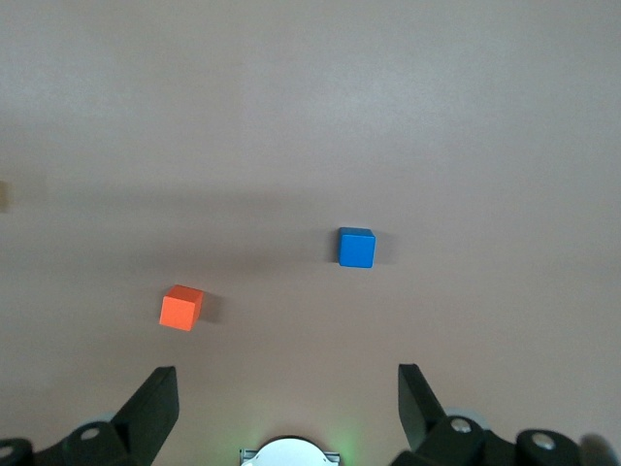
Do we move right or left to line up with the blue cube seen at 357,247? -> Right for the blue cube seen at 357,247.
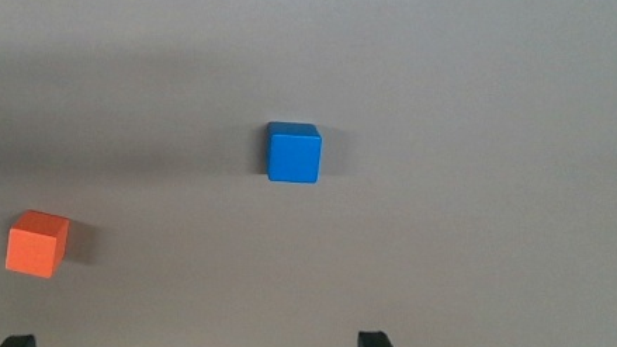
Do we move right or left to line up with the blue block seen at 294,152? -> Right for the blue block seen at 294,152.
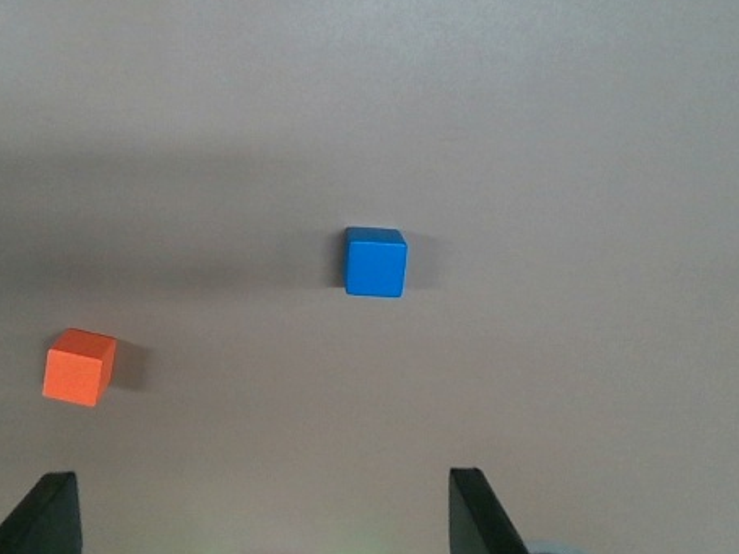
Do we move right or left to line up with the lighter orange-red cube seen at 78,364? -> Left for the lighter orange-red cube seen at 78,364.
